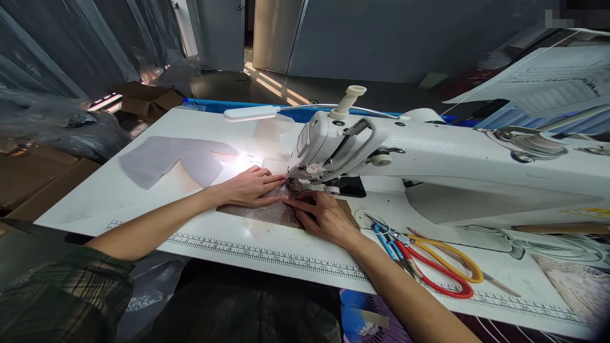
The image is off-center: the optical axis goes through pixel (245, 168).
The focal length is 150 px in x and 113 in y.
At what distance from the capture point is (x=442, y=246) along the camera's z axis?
26.5 cm

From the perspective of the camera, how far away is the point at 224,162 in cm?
38.8

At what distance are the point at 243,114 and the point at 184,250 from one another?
31.1 centimetres

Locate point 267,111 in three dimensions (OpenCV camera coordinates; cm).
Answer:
(3.4, -11.6, 22.9)

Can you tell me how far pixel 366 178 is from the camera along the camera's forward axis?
385 mm

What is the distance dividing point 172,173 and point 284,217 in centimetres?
28.8

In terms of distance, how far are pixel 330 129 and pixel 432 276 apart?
371 mm

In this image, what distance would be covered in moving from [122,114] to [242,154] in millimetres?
2108

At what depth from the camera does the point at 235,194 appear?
280mm

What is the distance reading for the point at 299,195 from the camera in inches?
12.23

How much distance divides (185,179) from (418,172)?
38.5 cm

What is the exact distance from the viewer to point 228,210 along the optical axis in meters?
0.30

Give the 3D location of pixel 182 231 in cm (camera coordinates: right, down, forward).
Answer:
(-11.7, 15.4, 27.5)

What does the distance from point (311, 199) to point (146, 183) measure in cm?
36.5

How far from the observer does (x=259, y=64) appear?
333.6 centimetres

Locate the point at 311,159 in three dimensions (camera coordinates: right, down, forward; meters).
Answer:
(0.081, -0.014, 0.184)

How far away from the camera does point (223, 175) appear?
0.36m

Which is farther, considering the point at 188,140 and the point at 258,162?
the point at 188,140

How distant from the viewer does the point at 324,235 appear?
0.25 metres
